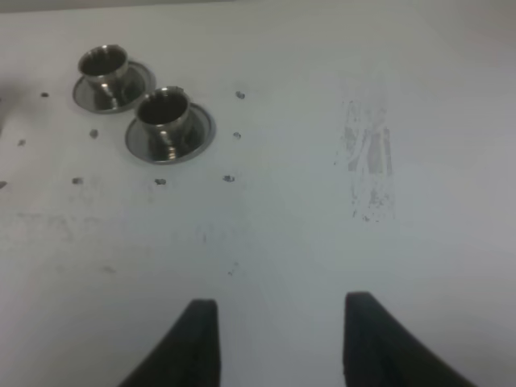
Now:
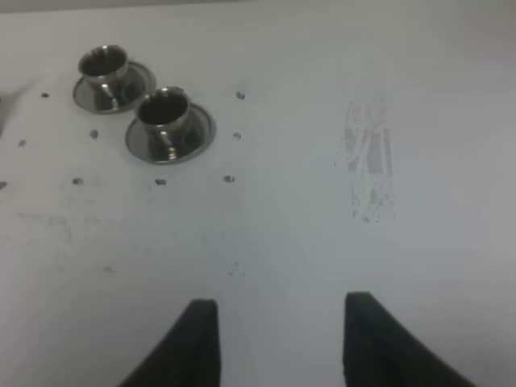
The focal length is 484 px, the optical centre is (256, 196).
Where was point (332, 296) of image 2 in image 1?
[332, 295]
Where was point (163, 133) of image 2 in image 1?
[163, 133]
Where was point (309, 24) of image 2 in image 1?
[309, 24]
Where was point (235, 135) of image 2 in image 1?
[234, 134]
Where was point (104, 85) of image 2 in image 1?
[104, 85]
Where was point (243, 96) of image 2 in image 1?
[242, 96]
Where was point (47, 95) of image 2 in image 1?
[47, 95]
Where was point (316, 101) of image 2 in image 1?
[316, 101]
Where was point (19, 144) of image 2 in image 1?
[19, 144]
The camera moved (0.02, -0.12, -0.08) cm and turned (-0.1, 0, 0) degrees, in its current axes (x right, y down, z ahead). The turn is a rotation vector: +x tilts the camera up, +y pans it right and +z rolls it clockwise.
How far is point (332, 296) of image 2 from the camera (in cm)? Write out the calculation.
In image 1: (332, 295)
Lens distortion: small
Without the rotation = (332, 295) rotated by (0.1, 0, 0) degrees = (332, 294)
Disparity in y = 294 - 296 = -2 px, too small to triangulate
Estimated depth ≈ 39.5 cm
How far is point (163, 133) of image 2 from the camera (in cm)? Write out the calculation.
In image 1: (163, 133)
Lens distortion: small
Without the rotation = (163, 133) rotated by (0.1, 0, 0) degrees = (163, 132)
Disparity in y = 132 - 133 = -1 px, too small to triangulate
Estimated depth ≈ 49.5 cm
